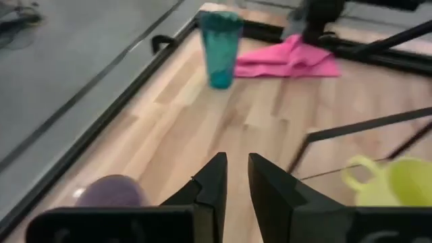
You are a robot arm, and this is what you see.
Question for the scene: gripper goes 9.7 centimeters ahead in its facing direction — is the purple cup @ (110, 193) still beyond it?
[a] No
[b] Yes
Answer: b
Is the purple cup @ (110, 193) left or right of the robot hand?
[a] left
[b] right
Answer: a
